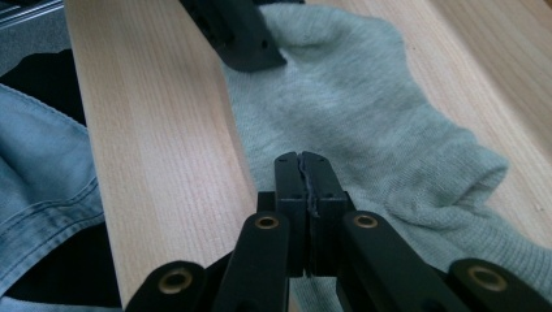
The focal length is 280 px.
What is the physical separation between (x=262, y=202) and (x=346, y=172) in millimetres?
35

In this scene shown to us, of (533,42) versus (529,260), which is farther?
(533,42)

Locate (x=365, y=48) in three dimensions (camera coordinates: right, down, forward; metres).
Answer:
(0.037, -0.045, 0.118)

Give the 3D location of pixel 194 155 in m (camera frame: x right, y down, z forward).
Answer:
(-0.035, 0.000, 0.122)

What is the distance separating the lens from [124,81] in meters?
0.137

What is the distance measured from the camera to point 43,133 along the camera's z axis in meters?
0.207

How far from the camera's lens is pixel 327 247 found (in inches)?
2.64

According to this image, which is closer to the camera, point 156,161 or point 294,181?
point 294,181

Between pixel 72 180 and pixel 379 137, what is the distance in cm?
21.6

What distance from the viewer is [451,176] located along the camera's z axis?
8.9 cm

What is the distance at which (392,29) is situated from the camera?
123 mm

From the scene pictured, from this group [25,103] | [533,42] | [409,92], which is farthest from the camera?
[25,103]

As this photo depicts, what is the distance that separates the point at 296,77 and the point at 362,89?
0.085ft

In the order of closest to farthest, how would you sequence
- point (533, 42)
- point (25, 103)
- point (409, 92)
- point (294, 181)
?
point (294, 181) → point (409, 92) → point (533, 42) → point (25, 103)

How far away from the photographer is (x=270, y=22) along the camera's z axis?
0.333ft

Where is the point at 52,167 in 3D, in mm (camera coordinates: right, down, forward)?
(-164, 8, 206)

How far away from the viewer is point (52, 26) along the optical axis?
907mm

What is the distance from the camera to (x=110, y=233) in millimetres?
117

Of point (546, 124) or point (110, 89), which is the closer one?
point (546, 124)

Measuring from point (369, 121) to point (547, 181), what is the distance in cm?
7.4

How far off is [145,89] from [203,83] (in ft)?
0.094

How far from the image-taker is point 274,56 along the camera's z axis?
0.327 ft

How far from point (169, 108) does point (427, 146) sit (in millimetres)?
107
